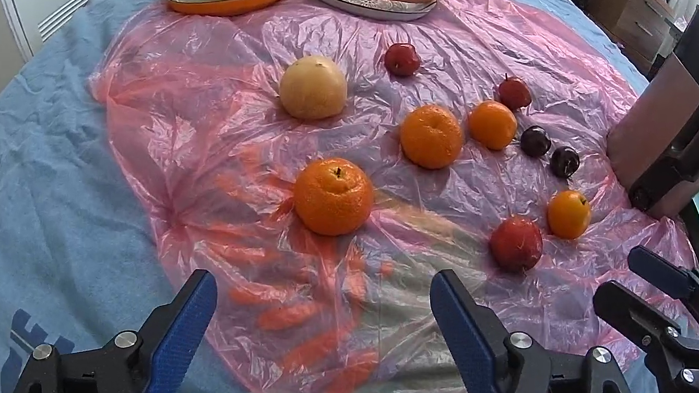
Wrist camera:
Q1. After releasing the big orange at pixel x=333, y=196, which way in the camera image should the wrist move to get to the red apple, right or left?
A1. right

Q2. If the camera image were flipped horizontally, on which side of the red apple would the pale pear appear, left or right?
A2. right

Q3. If you removed whichever of the pale pear or the small orange at pixel x=568, y=214 is further right in the image, which would remain?
A3. the pale pear

